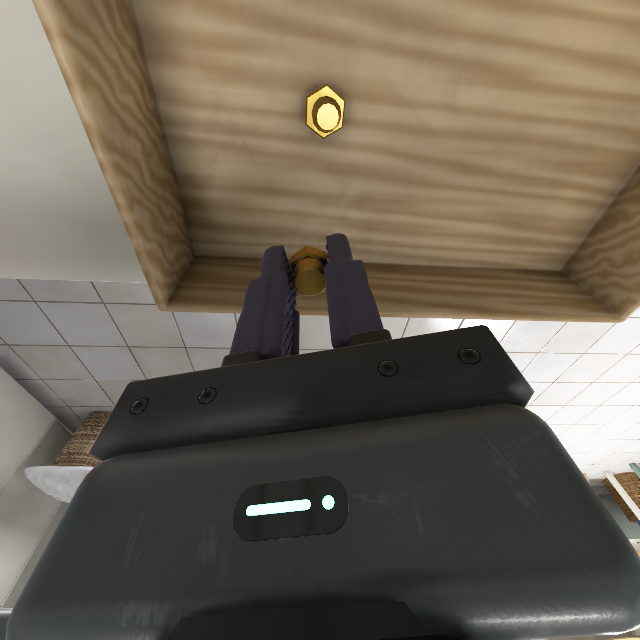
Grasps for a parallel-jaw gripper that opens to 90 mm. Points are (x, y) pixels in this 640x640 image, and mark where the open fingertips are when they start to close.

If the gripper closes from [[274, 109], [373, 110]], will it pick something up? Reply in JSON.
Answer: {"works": true}

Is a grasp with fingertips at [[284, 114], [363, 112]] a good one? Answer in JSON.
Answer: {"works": true}

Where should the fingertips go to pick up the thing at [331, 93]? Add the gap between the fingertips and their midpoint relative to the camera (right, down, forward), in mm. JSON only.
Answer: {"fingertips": [[297, 136], [354, 82]], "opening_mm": 53, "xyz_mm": [3, -155, 204]}

